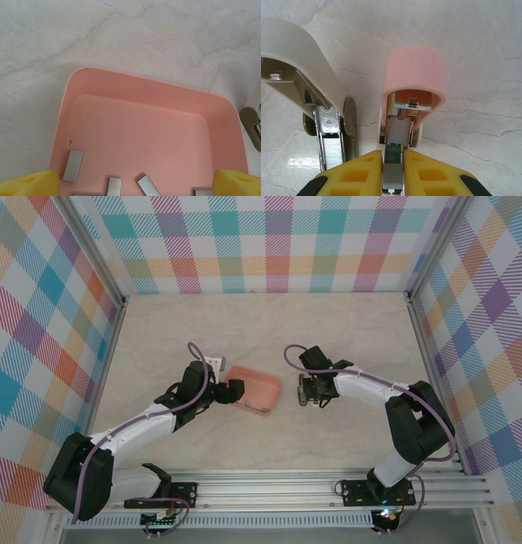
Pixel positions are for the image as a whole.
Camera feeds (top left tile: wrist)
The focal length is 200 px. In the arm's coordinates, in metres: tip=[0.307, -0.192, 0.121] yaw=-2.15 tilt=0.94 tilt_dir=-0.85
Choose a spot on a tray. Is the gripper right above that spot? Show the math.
Tray: pixel (142, 83)
Spot straight below the gripper: (97, 188)
Gap right in the image: about 0.030 m
Gap up in the image: about 0.095 m
Image right, in the arm's axes = (cos(yaw), sin(yaw)) = (cos(-2.15), sin(-2.15)) = (-0.547, -0.837)
Image up, in the arm's axes = (-sin(yaw), cos(yaw)) = (0.837, -0.547)
Move = gap right * image right + gap up * image up = 0.030 * (-0.547, -0.837) + 0.095 * (0.837, -0.547) = (0.063, -0.077) m
Goal = tip + move = (0.307, -0.192) + (0.063, -0.077) = (0.370, -0.269) m
Distance to move = sqrt(0.063^2 + (-0.077)^2) = 0.099 m
Lined up (within 0.02 m)? 0.099 >= 0.02, so no
